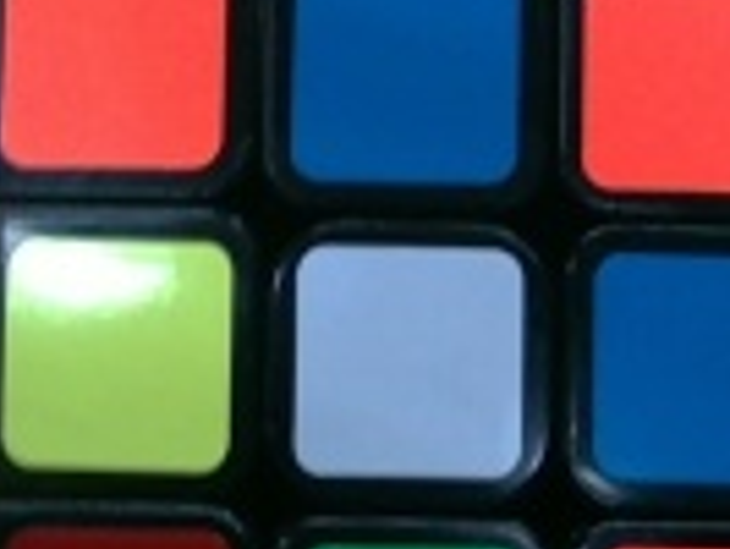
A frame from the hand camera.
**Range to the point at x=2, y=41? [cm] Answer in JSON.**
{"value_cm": 7.7}

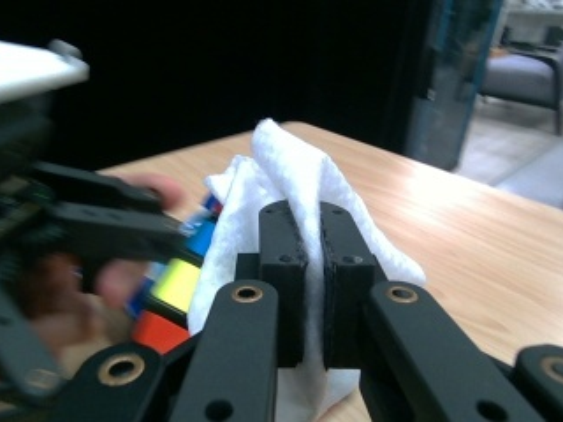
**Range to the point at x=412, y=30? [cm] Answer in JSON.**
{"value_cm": 130.2}

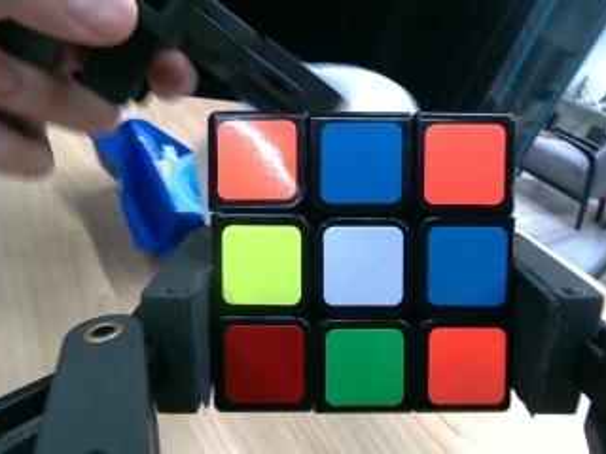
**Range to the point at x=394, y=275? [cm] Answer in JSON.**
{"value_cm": 7.9}

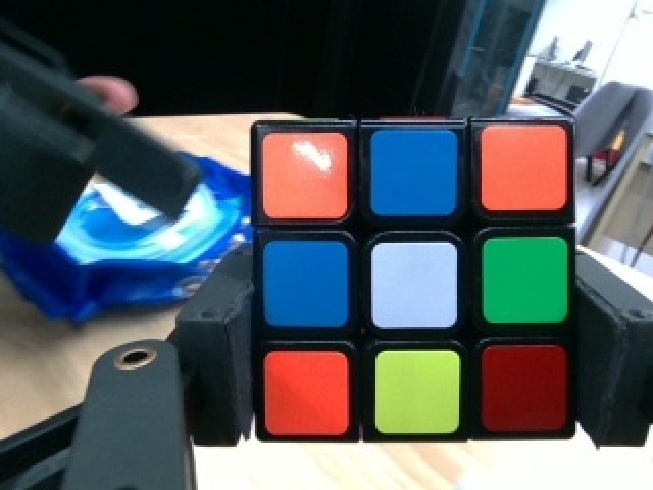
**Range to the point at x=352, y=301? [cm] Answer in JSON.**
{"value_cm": 7.9}

